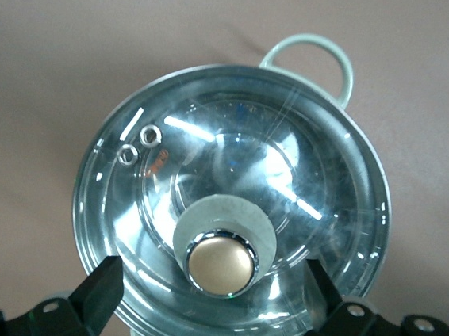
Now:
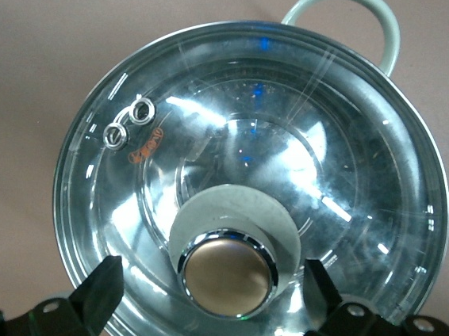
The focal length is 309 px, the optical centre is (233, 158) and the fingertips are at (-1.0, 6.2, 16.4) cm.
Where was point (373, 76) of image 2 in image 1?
[332, 108]
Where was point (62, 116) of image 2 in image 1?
[62, 123]
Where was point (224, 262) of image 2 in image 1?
[218, 255]
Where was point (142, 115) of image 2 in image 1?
[150, 139]
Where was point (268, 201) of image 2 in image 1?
[251, 207]
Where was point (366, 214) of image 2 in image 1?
[333, 213]
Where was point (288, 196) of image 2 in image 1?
[267, 200]
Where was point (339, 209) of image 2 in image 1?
[311, 209]
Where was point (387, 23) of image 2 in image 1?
[344, 66]
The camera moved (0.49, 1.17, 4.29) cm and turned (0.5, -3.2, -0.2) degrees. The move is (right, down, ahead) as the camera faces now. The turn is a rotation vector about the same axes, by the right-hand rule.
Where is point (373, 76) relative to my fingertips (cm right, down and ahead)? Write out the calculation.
Match in image 1: (332, 108)
Lens distortion: small
Corrected for the turn = (332, 108) rotated by (-0.5, 3.2, 0.2) degrees = (351, 110)
Shift in y = 110 - 76 = 34 px
Pixels from centre = 110 - 158 = -48 px
Depth = (focal length · move down - pixels from centre · move ahead) / shift = (309 · 1.17 - (-48) · 4.29) / 34 = (361.53 - (-205.92)) / 34 = 567.45 / 34 = 16.7 cm
Right of the camera = (x - centre x) · depth / focal length = (373 - 233) · 16.7 / 309 = 7.6 cm
Down from the camera = (y - centre y) · depth / focal length = (76 - 158) · 16.7 / 309 = -4.4 cm
Offset = (right, down, depth) - fingertips = (7.6, -4.4, 16.7) - (-1.0, 6.2, 16.4) = (8.6, -10.6, 0.3) cm
If I closed now, would that point be between the fingertips? no
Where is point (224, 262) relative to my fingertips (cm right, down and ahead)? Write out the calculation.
Match in image 1: (218, 255)
Lens distortion: small
Corrected for the turn = (218, 255) rotated by (-0.5, 3.2, 0.2) degrees = (235, 258)
Shift in x = 235 - 224 = 11 px
Pixels from centre = 235 - 233 = 2 px
Depth = (focal length · move right - pixels from centre · move ahead) / shift = (309 · 0.49 - 2 · 4.29) / 11 = (151.41 - 8.58) / 11 = 142.83 / 11 = 13.0 cm
Right of the camera = (x - centre x) · depth / focal length = (224 - 233) · 13.0 / 309 = -0.4 cm
Down from the camera = (y - centre y) · depth / focal length = (262 - 158) · 13.0 / 309 = 4.4 cm
Offset = (right, down, depth) - fingertips = (-0.4, 4.4, 13.0) - (-1.0, 6.2, 16.4) = (0.6, -1.8, -3.4) cm
If I closed now, would that point be between the fingertips? no
